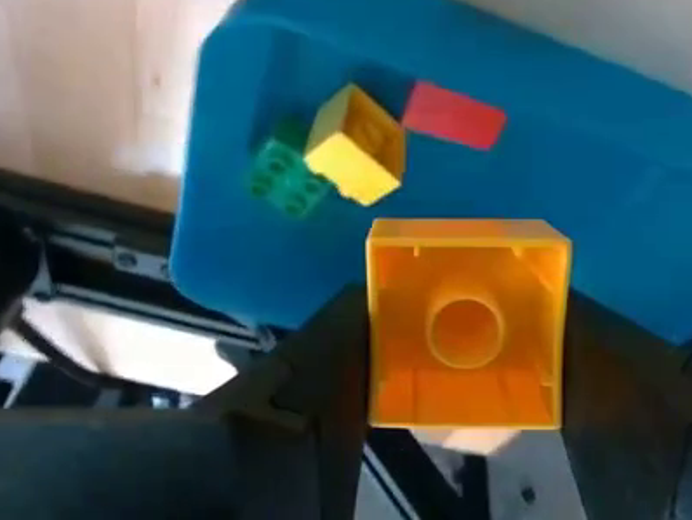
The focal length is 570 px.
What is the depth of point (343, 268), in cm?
25.2
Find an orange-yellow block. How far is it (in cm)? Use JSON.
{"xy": [468, 277], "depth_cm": 9.8}
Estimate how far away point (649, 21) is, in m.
0.192
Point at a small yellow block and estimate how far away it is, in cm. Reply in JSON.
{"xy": [357, 138], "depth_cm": 19.1}
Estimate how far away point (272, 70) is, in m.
0.216
